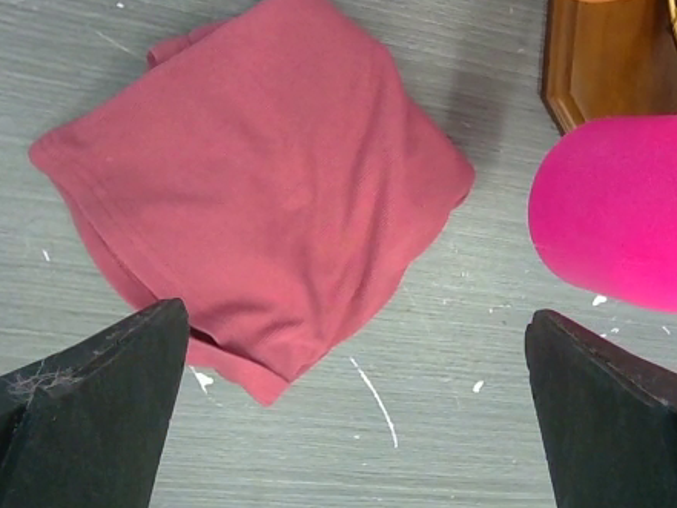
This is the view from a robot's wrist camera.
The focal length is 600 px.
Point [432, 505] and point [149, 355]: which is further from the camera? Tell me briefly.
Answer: Point [432, 505], I'd say.
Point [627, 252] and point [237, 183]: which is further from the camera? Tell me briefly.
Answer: Point [237, 183], I'd say.
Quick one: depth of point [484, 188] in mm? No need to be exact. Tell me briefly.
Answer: About 387 mm.
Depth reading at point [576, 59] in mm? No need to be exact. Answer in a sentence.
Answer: That's 361 mm.
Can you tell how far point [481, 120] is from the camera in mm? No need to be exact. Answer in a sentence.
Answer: That's 376 mm.
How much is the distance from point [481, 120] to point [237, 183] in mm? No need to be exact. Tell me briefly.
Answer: Estimated: 158 mm.
